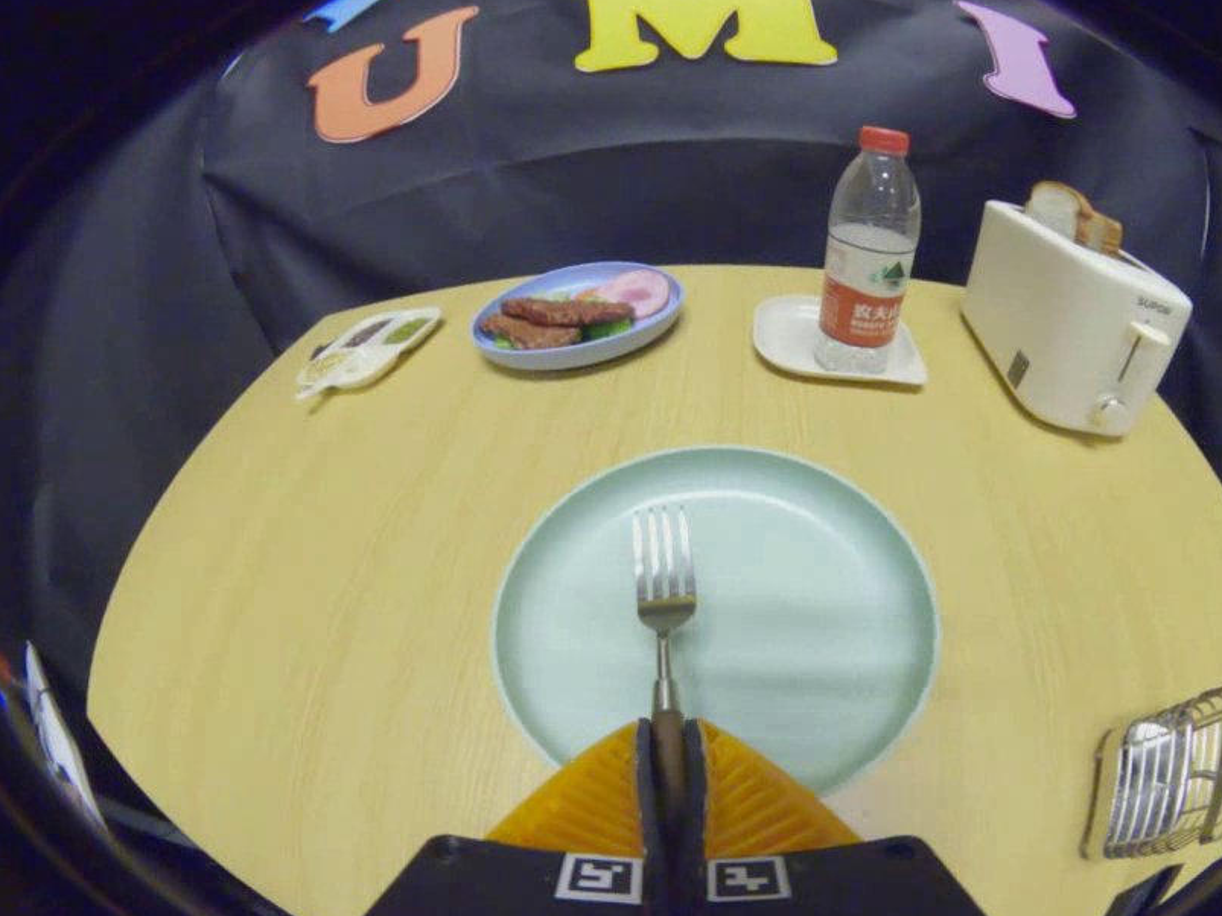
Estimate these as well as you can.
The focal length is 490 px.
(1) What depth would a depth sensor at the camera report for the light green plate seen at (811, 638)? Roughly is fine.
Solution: 22 centimeters
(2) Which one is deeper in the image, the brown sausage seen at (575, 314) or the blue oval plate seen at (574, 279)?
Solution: the blue oval plate
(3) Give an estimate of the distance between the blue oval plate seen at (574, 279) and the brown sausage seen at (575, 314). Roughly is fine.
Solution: 13 centimeters
